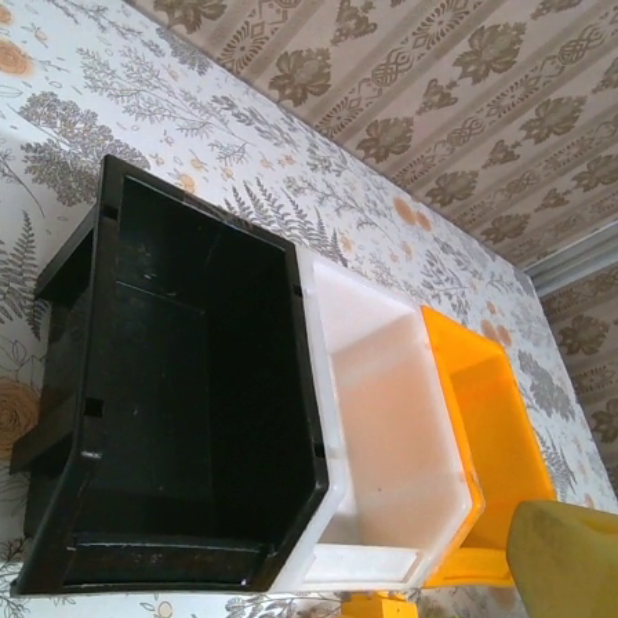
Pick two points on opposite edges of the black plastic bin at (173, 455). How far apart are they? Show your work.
Physical span ≈ 18.2 cm
Edges: (165, 184), (171, 588)
Span in the image = √((171 − 165)² + (588 − 184)²) = 404 px
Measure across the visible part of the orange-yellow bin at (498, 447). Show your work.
Physical span ≈ 18.0 cm
Edges: (488, 340), (491, 584)
Span in the image = √((491 − 488)² + (584 − 340)²) = 244 px
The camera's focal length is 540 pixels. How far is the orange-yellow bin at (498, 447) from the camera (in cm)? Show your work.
Depth = focal length × physical span / span in the image = 540 × 18.0 / 244 = 39.8 cm
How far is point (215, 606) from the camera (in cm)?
26.9
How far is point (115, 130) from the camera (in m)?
0.376
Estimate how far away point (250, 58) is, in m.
0.547
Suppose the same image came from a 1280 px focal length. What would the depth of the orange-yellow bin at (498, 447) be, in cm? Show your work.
Depth = focal length × physical span / span in the image = 1280 × 18.0 / 244 = 94.4 cm
